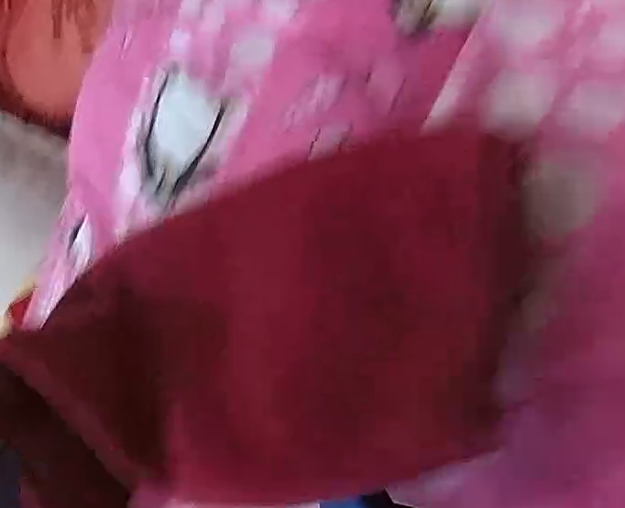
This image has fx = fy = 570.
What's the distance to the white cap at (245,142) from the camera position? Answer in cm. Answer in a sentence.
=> The camera can't see the white cap from here.
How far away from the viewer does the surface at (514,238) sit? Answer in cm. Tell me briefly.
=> Around 11.9cm.
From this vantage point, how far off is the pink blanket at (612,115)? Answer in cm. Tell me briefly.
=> Roughly 11.4cm.
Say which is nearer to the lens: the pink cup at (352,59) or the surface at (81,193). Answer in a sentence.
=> I don't see a pink cup.
